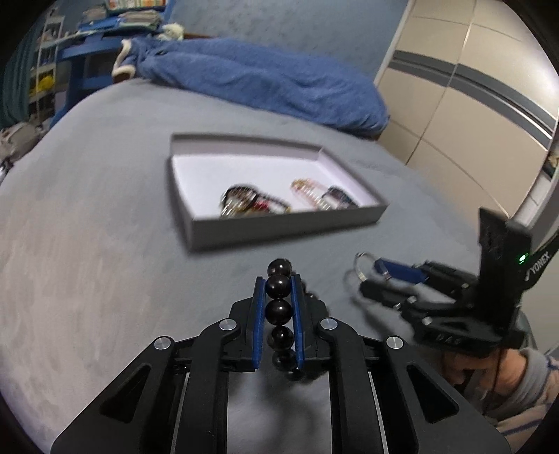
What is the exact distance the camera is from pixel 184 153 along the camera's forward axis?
11.19 inches

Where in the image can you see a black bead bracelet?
(278,309)

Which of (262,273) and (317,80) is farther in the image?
(317,80)

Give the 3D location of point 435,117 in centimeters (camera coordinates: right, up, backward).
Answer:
(115.4, 83.4, -111.2)

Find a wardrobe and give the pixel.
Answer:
(471, 105)

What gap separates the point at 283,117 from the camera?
2.474 feet

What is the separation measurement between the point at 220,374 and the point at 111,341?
104mm

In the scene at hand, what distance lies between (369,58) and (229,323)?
2.323 metres

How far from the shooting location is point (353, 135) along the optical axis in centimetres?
98.0

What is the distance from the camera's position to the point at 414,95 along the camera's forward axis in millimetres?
1251

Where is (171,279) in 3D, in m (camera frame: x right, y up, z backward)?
(-0.083, -0.038, -0.148)

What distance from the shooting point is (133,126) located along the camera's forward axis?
323 mm

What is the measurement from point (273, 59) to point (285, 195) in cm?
105.3

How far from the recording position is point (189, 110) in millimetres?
492

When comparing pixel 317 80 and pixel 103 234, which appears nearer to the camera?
pixel 103 234

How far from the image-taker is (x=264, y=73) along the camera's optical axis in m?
0.797

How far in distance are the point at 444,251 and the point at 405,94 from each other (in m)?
1.730

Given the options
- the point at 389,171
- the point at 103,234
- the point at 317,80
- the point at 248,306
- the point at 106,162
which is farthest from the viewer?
the point at 317,80

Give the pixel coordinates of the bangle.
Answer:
(360, 269)

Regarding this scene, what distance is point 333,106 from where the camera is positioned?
89.8 centimetres
